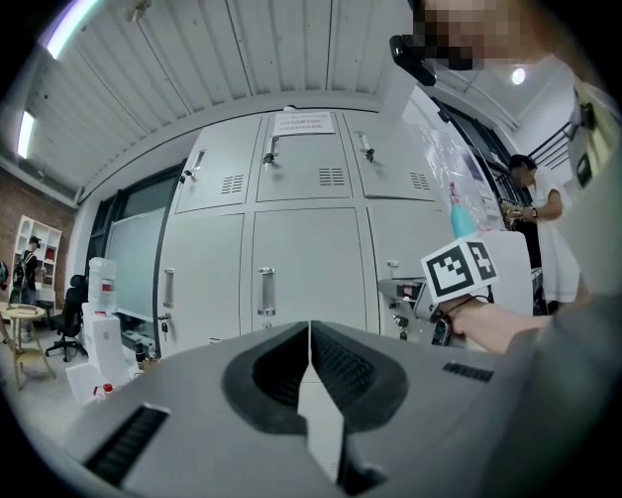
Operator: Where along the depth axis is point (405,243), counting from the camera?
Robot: The camera is separated from point (405,243) by 0.354 meters.
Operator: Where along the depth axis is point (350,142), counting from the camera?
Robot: The camera is separated from point (350,142) by 0.434 meters.
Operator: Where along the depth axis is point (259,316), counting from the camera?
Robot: The camera is separated from point (259,316) by 0.317 meters.
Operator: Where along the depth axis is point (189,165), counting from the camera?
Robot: The camera is separated from point (189,165) by 0.428 meters.
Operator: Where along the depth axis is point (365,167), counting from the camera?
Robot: The camera is separated from point (365,167) by 0.404 meters.
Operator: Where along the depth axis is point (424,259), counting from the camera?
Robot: The camera is separated from point (424,259) by 0.182 meters.
